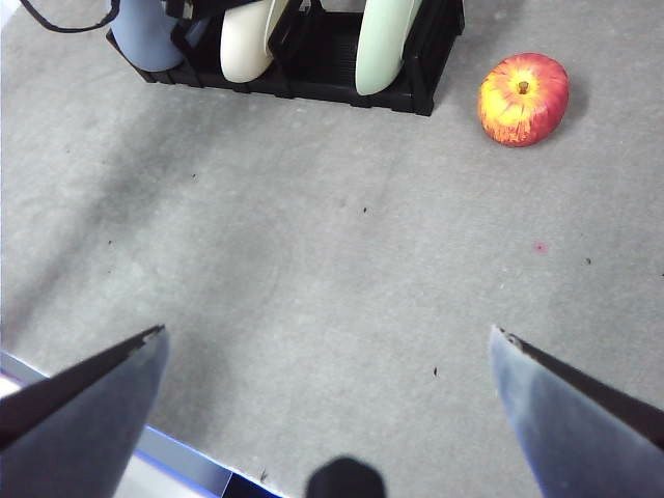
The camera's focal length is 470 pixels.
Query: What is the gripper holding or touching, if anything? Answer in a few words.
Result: Nothing
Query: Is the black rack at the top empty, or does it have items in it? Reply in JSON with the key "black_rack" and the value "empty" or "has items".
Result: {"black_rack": "has items"}
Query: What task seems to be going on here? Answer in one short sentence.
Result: The robot seems to be doing a pick-and-place task on a grey surface.
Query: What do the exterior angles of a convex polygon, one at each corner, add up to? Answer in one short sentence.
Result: They always add up to 360 degrees.
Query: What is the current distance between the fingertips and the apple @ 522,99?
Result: 31.6 cm
